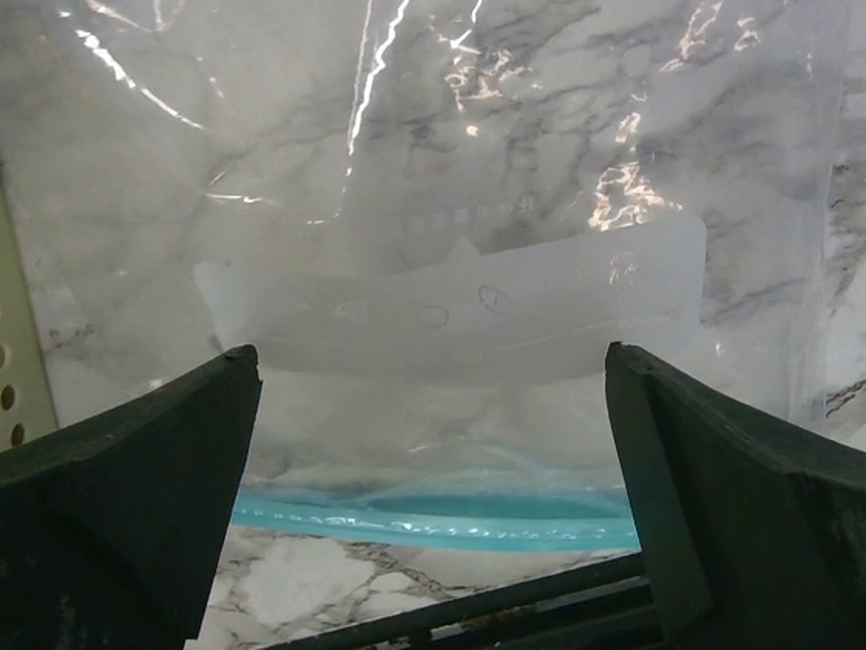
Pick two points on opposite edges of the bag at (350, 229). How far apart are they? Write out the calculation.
True size ≈ 27.8 cm
Edges: (17, 229), (823, 229)
Size in pixels = 823 - 17 = 806 px
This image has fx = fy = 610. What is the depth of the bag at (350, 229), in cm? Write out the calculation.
Depth = focal length · true size / size in pixels = 610 · 27.8 / 806 = 21.0 cm
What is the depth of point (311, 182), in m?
0.202
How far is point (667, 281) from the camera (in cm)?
21.3
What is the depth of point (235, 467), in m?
0.133
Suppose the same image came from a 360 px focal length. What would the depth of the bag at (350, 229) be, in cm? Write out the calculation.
Depth = focal length · true size / size in pixels = 360 · 27.8 / 806 = 12.4 cm
